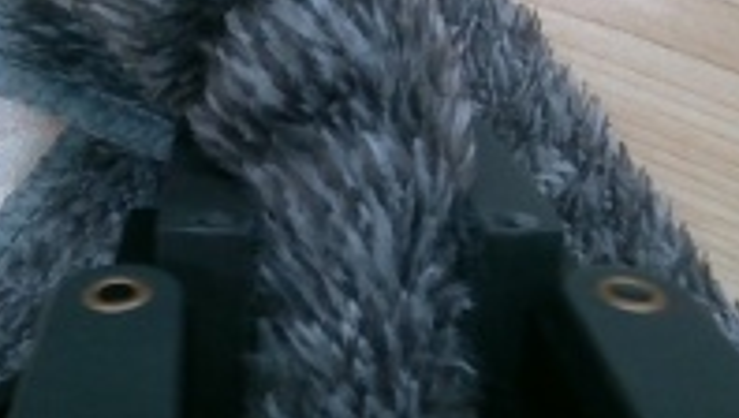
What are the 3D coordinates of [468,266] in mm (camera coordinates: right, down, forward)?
(9, 5, 80)

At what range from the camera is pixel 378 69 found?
7.9 cm

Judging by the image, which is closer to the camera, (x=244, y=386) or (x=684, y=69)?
(x=244, y=386)

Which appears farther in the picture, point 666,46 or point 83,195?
point 666,46

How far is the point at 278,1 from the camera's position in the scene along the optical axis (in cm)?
7.7

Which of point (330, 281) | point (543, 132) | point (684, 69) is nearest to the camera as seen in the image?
point (330, 281)

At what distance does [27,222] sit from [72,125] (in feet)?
0.04

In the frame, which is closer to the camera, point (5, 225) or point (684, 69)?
point (5, 225)

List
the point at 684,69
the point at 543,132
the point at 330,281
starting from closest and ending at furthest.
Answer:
the point at 330,281
the point at 543,132
the point at 684,69

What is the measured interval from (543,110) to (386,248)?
4.3 cm

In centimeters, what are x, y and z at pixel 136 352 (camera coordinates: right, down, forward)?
(-1.8, 1.1, 6.3)

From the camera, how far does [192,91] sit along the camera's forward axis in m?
0.09

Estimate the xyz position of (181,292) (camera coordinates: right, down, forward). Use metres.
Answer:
(-0.017, 0.007, 0.070)

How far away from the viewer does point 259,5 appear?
77mm

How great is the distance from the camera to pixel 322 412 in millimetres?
76

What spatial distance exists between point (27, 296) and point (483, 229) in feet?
0.17

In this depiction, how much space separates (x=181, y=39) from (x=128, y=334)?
31 mm

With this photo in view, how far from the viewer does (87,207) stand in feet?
0.31

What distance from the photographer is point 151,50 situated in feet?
0.27

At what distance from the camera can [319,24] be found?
0.254 feet

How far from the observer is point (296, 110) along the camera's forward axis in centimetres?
7.9
